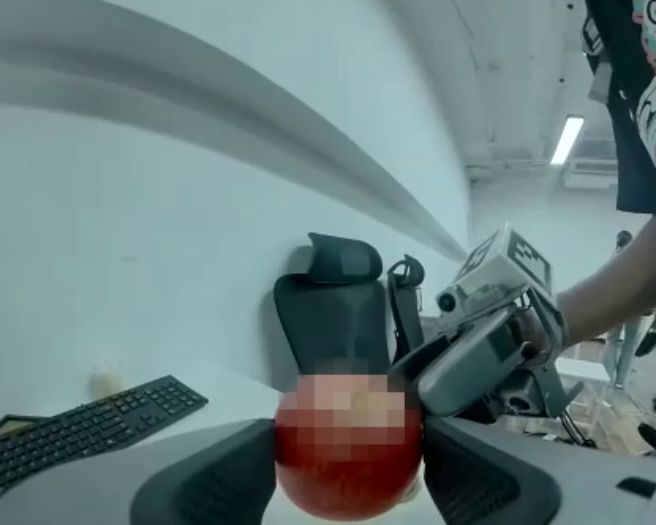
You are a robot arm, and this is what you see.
[request] Relative to the camera, is the point at column 408, row 247 farther off than the point at column 241, row 399?
(1) Yes
(2) No
[reply] (1) Yes
[request] From the camera, how far is the point at column 473, row 231?
(1) 653.9 centimetres
(2) 1169.9 centimetres
(3) 365.5 centimetres
(4) 2093.1 centimetres
[reply] (3) 365.5 centimetres
[request] the depth at the point at column 362, row 155?
(1) 91.2 centimetres
(2) 162.3 centimetres
[reply] (1) 91.2 centimetres
[request] From the viewpoint of this shot, is the point at column 343, row 206 under 50 centimetres away?
(1) Yes
(2) No
[reply] (2) No
[request] camera to the point at column 261, row 457 distance pls
(1) 6.7 centimetres
(2) 15.5 centimetres
(3) 10.2 centimetres
[reply] (1) 6.7 centimetres
[request] Tell me the distance between the camera and the point at column 146, row 279.
(1) 46.0 centimetres
(2) 97.1 centimetres
[reply] (1) 46.0 centimetres
